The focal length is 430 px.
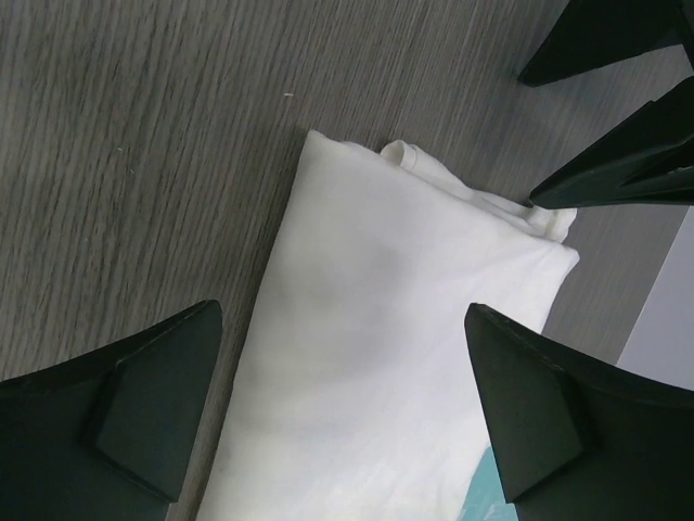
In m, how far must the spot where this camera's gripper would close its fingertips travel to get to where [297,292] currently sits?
0.029

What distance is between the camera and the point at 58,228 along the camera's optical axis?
5.73 inches

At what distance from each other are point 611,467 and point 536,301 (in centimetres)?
21.4

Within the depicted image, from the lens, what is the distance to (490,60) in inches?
9.27

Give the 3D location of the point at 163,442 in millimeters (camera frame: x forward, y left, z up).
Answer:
(104, 46, -45)

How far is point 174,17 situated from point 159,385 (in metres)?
0.123

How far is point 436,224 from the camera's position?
0.640 ft

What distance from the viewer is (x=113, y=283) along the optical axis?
6.36 inches

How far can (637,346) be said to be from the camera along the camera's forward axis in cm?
51.3

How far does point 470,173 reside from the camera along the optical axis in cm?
25.5

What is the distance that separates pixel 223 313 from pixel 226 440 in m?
0.058

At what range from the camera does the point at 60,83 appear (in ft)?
0.438

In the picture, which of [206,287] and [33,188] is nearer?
[33,188]

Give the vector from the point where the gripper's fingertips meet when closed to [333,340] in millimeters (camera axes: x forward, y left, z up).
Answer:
(29, 4, -16)

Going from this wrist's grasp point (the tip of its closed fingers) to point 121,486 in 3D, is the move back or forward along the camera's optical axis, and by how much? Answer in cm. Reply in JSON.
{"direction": "back", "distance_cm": 6.4}

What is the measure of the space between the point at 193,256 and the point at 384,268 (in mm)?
80

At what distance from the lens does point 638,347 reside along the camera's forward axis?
0.512 m

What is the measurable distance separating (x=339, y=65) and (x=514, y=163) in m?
0.146

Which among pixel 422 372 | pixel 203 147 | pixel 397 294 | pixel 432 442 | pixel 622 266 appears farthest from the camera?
pixel 622 266

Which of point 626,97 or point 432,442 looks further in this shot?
point 626,97

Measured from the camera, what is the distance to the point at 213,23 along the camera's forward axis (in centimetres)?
15.3

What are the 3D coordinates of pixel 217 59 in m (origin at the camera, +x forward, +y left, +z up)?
(0.157, 0.049, 0.075)

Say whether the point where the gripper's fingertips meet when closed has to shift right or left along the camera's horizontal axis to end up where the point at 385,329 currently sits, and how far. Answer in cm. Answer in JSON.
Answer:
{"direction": "right", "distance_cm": 2.0}

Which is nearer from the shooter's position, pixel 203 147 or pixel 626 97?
pixel 203 147

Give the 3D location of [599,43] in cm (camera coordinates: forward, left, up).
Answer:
(22.7, -13.5, 11.7)

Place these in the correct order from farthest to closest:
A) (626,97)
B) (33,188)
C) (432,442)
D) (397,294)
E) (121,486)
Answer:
(626,97)
(432,442)
(397,294)
(33,188)
(121,486)

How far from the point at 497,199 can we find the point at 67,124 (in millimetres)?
227
